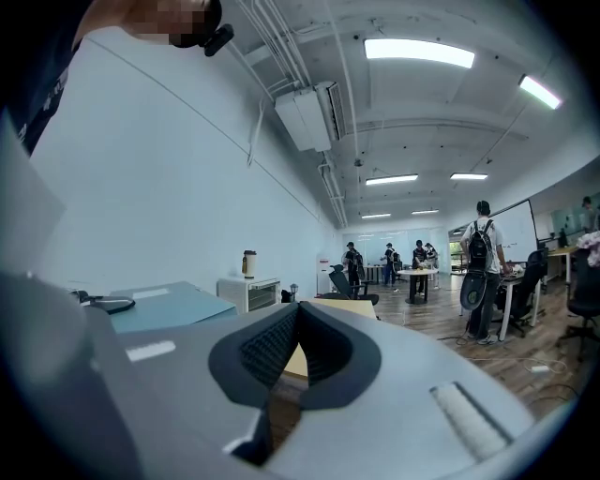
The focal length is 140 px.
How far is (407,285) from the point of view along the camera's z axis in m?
4.299

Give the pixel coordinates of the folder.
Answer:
(163, 305)

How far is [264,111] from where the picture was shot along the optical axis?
1.542m

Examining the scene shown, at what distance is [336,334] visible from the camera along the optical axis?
0.219 feet

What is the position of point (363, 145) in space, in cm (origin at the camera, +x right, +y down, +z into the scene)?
(146.6, -215.3, 285.3)

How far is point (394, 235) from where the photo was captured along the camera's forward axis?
455.4cm

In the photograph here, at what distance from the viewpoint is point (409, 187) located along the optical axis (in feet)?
13.249

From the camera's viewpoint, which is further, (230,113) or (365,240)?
(365,240)

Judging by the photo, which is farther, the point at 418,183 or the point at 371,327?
the point at 418,183

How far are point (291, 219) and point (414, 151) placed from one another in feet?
11.838

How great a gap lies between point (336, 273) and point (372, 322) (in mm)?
2502

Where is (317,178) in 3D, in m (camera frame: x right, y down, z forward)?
(0.418, -1.506, 3.487)

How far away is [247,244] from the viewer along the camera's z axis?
4.254 feet

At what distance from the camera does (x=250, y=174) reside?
54.26 inches

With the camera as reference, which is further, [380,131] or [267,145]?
[380,131]

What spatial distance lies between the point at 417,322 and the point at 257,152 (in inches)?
142.97

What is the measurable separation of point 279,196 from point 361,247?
3.867 meters

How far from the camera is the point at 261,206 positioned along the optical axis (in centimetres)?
151.3
